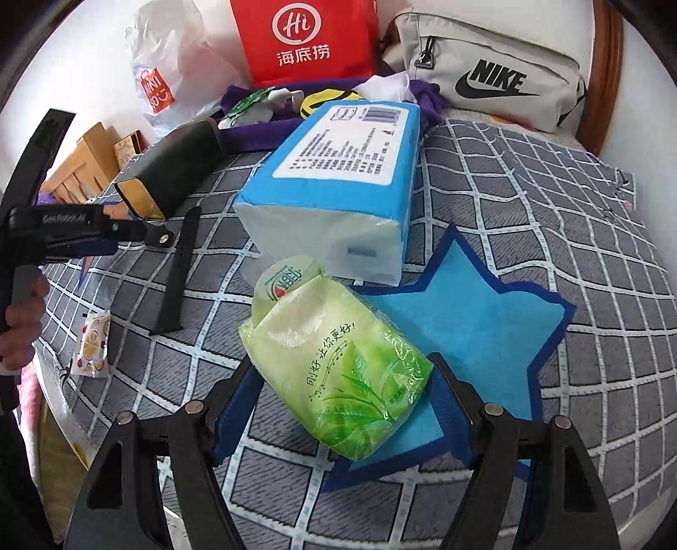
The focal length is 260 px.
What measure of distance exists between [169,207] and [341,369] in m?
0.24

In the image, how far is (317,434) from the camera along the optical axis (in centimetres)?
8.6

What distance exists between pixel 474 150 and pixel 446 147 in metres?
0.03

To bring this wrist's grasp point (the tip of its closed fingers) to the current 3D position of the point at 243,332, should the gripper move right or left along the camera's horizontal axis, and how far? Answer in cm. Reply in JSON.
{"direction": "left", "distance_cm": 4.2}

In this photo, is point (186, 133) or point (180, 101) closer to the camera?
point (186, 133)

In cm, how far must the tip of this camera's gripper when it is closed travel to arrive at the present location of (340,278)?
5.0

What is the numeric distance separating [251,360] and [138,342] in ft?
0.41

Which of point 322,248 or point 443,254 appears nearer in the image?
point 322,248

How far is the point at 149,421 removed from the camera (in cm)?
6.1

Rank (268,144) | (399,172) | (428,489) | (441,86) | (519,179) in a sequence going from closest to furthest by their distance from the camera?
(428,489)
(399,172)
(519,179)
(268,144)
(441,86)

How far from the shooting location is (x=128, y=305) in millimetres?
162

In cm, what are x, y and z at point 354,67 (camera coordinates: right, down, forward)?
(1.7, -36.1, 31.3)

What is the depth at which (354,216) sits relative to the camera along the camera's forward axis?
4.36 inches

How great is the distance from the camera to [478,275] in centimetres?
14.4

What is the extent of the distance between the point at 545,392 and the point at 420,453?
0.07m

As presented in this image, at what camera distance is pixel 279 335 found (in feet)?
0.32

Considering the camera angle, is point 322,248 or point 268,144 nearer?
point 322,248

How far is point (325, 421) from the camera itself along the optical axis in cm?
8.6

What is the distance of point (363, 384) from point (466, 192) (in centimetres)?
17.6

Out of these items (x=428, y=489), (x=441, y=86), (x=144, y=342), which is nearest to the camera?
(x=428, y=489)

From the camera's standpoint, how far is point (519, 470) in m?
0.08

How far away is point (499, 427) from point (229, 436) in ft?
0.28

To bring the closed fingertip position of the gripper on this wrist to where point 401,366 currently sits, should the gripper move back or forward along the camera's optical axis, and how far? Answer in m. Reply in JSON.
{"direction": "back", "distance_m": 0.034}

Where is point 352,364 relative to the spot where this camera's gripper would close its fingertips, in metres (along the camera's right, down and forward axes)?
(0.002, -0.008, -0.036)

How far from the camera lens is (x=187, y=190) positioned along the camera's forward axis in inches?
9.12

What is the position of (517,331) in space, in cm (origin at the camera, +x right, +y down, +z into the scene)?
(9.4, 2.4, 11.8)

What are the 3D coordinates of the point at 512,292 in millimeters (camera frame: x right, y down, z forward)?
(99, 3, 131)
